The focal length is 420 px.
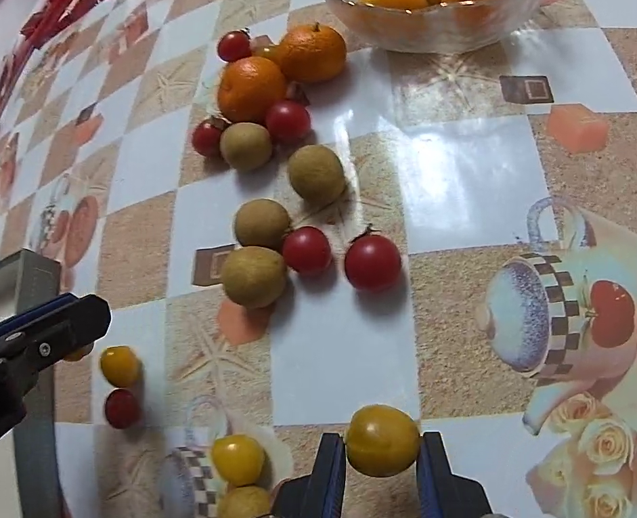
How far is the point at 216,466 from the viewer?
153 mm

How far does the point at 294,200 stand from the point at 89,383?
160mm

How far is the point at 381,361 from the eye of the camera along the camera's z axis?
15.7 centimetres

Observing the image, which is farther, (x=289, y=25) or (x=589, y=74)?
(x=289, y=25)

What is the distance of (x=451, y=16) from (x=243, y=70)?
0.103m

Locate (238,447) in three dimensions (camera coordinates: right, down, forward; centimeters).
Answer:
(-3.3, 7.3, 15.0)

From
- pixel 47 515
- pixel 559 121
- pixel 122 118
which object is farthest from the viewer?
pixel 122 118

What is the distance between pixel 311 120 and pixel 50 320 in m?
0.154

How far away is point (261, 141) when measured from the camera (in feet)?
0.642

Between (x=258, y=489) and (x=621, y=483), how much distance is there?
142mm

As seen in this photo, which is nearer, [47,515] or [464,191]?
[464,191]

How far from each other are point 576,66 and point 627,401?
0.164 metres

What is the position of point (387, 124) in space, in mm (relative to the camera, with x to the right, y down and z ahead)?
(31, -66, 193)

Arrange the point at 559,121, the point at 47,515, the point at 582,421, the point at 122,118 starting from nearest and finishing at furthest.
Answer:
the point at 582,421 → the point at 559,121 → the point at 47,515 → the point at 122,118

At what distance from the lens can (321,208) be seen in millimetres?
190

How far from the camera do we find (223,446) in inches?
5.99

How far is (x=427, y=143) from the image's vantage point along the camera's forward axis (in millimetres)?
182

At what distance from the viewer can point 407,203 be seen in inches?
6.88

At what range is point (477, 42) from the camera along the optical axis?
172mm

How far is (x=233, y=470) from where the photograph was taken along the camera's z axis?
0.485 ft

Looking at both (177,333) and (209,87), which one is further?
(209,87)

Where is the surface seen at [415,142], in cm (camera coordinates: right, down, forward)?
(4.3, -5.5, 18.4)

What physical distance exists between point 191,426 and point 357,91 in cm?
18.6
